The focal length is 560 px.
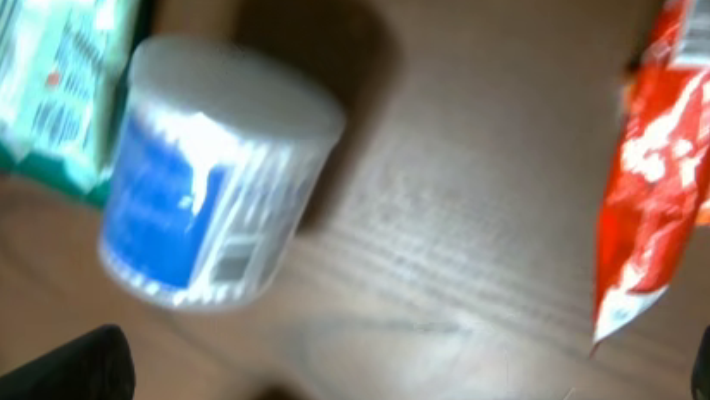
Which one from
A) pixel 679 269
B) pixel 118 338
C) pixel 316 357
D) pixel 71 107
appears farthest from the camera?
pixel 316 357

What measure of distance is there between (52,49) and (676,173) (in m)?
0.261

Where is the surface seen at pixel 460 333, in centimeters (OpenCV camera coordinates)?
(5.0, 6.2, 26.1)

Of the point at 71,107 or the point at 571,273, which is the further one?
the point at 71,107

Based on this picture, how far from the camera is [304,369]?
303mm

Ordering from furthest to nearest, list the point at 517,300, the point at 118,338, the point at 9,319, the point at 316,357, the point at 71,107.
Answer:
the point at 9,319, the point at 316,357, the point at 71,107, the point at 517,300, the point at 118,338

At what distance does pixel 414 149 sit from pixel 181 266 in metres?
0.104

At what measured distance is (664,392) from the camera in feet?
0.764

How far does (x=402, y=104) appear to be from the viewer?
0.776ft

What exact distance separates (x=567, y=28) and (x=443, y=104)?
0.057 meters

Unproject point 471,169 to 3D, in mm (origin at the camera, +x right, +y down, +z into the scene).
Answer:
(50, -13, 234)

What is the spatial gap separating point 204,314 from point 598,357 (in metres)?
0.203

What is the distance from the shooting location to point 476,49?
0.217 m

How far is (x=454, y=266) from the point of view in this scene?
9.90 inches

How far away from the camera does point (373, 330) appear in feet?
0.914

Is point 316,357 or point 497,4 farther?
point 316,357

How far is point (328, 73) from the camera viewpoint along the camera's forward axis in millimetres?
245

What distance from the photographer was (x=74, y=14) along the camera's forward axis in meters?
0.251

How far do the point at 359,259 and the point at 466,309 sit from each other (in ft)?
0.180

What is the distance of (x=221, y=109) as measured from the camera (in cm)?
19.4

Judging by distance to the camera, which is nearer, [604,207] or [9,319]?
[604,207]

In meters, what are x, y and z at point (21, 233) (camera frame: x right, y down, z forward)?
(-0.196, 0.019, 0.350)

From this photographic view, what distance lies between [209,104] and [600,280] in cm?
15.2
